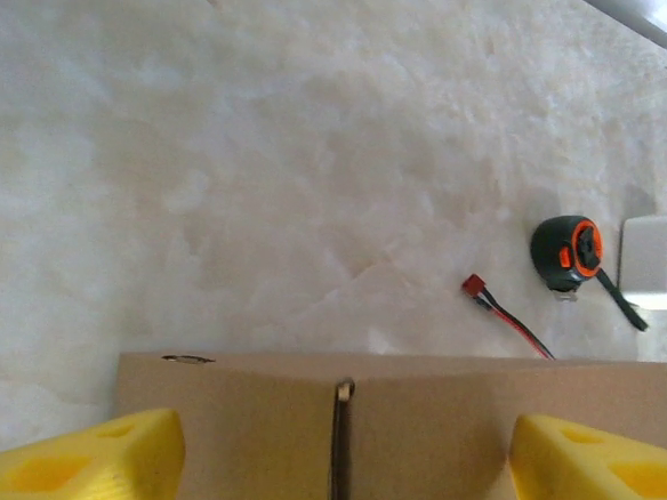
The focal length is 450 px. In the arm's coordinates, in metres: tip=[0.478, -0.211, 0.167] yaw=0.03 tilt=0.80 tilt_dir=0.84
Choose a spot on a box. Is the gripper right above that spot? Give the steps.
Box: pixel (312, 446)
Going straight down, the gripper lands at: (348, 434)
Offset right in the image ≈ -0.015 m
Offset up in the image ≈ 0.002 m
Image right, in the arm's axes = (cos(yaw), sin(yaw)) = (cos(0.03), sin(0.03)) = (1.000, 0.030)
Image up, in the arm's axes = (-sin(yaw), cos(yaw)) = (-0.030, 1.000)
Move = offset right × image right + offset up × image up = -0.015 × (1.000, 0.030) + 0.002 × (-0.030, 1.000) = (-0.015, 0.002) m
Goal = tip + move = (0.478, -0.211) + (-0.015, 0.002) = (0.463, -0.209) m
Length of the move = √((-0.015)² + 0.002²) = 0.015 m
Lined up (within 0.02 m)? 0.015 < 0.02, so yes
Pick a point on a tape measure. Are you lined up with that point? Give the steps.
Tape measure: pixel (565, 247)
Going straight down, the gripper lands at: (348, 434)
Offset right in the image ≈ 0.275 m
Offset up in the image ≈ 0.076 m
Image right, in the arm's axes = (cos(yaw), sin(yaw)) = (cos(0.03), sin(0.03)) = (1.000, 0.030)
Image up, in the arm's axes = (-sin(yaw), cos(yaw)) = (-0.030, 1.000)
Move = offset right × image right + offset up × image up = 0.275 × (1.000, 0.030) + 0.076 × (-0.030, 1.000) = (0.273, 0.084) m
Goal = tip + move = (0.478, -0.211) + (0.273, 0.084) = (0.751, -0.127) m
Length of the move = √(0.273² + 0.084²) = 0.286 m
Lined up (within 0.02 m)? 0.286 ≥ 0.02, so no
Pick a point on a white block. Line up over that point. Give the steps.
White block: pixel (660, 244)
Going straight down, the gripper lands at: (348, 434)
Offset right in the image ≈ 0.429 m
Offset up in the image ≈ 0.090 m
Image right, in the arm's axes = (cos(yaw), sin(yaw)) = (cos(0.03), sin(0.03)) = (1.000, 0.030)
Image up, in the arm's axes = (-sin(yaw), cos(yaw)) = (-0.030, 1.000)
Move = offset right × image right + offset up × image up = 0.429 × (1.000, 0.030) + 0.090 × (-0.030, 1.000) = (0.426, 0.103) m
Goal = tip + move = (0.478, -0.211) + (0.426, 0.103) = (0.904, -0.108) m
Length of the move = √(0.426² + 0.103²) = 0.438 m
Lined up to begin with (within 0.02 m)? 0.438 ≥ 0.02, so no
